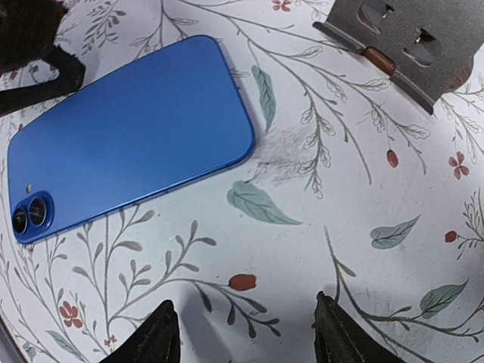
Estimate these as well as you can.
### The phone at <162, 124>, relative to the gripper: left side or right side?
Pretty sure it's left.

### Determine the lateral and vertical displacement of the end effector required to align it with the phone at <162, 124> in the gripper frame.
It's 1.4 in left and 2.5 in up in the gripper's frame.

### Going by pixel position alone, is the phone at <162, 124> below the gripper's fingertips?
No.

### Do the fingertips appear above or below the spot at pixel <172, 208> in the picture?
The fingertips appear below the spot at pixel <172, 208> in the picture.

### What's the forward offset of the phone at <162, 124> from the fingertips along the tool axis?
Looks like 1.8 in.

